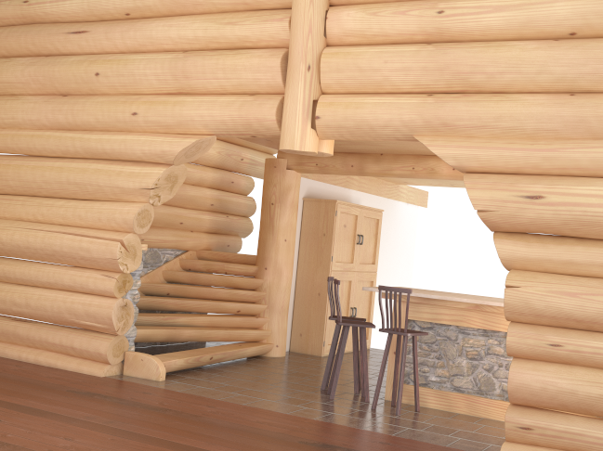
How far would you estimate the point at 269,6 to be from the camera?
8.64 meters

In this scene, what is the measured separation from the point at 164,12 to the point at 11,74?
2.27m

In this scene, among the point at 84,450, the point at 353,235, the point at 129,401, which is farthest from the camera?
the point at 353,235

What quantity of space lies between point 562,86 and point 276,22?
9.79ft

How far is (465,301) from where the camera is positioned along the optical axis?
8.83m

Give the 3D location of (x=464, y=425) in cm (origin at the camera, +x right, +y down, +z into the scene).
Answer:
(165, 203, 829)

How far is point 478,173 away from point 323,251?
540 centimetres

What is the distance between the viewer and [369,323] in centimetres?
932

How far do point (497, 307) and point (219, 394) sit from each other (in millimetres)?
3103

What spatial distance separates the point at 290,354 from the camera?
40.7ft

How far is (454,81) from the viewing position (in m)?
7.51

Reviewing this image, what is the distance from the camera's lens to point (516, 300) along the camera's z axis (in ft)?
23.0

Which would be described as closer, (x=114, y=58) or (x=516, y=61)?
(x=516, y=61)

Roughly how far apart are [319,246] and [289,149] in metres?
4.71

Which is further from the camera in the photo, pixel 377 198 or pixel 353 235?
pixel 377 198

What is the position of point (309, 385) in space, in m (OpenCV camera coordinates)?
(0.10, 1.92, 9.84)

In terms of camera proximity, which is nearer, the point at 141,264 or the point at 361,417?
the point at 361,417

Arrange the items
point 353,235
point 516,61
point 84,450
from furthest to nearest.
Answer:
point 353,235 → point 516,61 → point 84,450

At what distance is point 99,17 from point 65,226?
250 cm

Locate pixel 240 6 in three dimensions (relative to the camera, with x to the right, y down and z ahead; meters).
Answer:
(-0.65, -2.32, 8.78)

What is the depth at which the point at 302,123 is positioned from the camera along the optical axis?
8.12 metres

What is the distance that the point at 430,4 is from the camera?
7715 mm

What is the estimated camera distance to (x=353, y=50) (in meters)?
8.00
